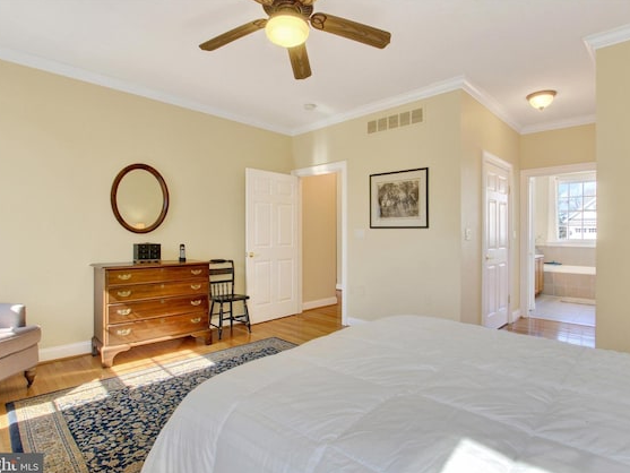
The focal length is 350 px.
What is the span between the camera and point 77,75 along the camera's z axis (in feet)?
11.5

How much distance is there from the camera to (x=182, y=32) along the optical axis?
9.24 feet

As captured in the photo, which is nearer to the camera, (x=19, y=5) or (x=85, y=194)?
(x=19, y=5)

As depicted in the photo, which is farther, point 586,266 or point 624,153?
point 586,266

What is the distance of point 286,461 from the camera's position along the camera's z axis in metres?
0.91

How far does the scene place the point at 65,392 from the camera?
2.72 meters

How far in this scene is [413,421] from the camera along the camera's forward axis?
3.18 feet

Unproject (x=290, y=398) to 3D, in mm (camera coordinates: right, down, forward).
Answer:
(-78, 515, 1122)

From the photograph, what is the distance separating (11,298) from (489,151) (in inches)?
200

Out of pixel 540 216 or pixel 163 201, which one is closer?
pixel 163 201

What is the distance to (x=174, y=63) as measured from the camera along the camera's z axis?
335 centimetres

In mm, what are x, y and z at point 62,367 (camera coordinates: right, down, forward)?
(-2258, 1172, 3245)

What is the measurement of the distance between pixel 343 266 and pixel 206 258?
1.76 m

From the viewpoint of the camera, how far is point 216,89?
394 cm

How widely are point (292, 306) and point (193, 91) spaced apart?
310cm

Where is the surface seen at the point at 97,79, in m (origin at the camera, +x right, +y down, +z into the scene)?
(-2.17, -1.57, 3.62)

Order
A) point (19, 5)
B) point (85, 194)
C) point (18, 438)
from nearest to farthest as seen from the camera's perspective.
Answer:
point (18, 438) → point (19, 5) → point (85, 194)

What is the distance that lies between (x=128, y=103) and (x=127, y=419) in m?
3.11

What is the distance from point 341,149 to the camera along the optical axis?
186 inches

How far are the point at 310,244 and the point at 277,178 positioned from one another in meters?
1.34

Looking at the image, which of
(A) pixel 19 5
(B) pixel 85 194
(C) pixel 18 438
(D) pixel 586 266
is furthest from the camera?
(D) pixel 586 266

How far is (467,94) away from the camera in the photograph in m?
3.66

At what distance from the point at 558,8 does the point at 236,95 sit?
3.09 metres
